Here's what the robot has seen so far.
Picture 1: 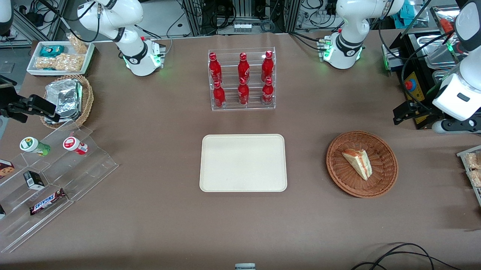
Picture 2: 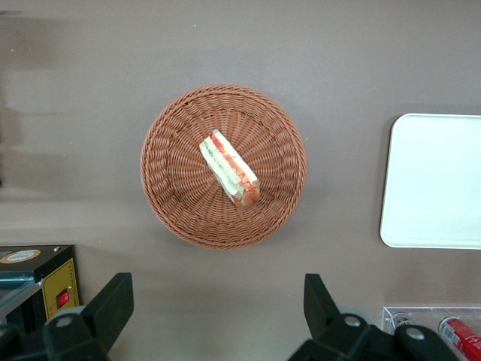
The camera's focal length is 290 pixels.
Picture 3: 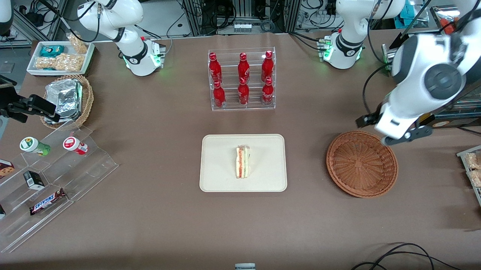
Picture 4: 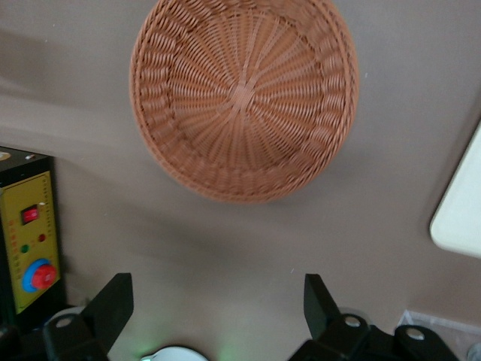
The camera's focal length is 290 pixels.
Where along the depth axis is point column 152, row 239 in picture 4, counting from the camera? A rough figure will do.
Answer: ~522 millimetres
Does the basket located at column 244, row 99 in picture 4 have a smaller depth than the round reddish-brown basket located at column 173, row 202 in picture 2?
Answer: yes
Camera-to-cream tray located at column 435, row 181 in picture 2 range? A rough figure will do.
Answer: ~563 millimetres
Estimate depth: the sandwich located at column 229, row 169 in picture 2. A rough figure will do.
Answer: ~461 millimetres
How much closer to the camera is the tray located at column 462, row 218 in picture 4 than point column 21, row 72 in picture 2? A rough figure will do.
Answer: 112 millimetres
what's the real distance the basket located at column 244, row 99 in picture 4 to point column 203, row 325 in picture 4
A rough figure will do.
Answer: ~434 millimetres
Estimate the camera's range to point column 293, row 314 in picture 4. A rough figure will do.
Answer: ~528 millimetres
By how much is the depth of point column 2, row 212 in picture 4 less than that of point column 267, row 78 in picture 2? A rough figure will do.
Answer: 121 millimetres
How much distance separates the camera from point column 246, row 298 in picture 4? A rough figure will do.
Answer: ~532 millimetres
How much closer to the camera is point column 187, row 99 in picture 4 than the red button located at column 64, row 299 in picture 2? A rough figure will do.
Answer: 120 millimetres
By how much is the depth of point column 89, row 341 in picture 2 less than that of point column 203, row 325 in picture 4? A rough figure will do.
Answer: 481 millimetres
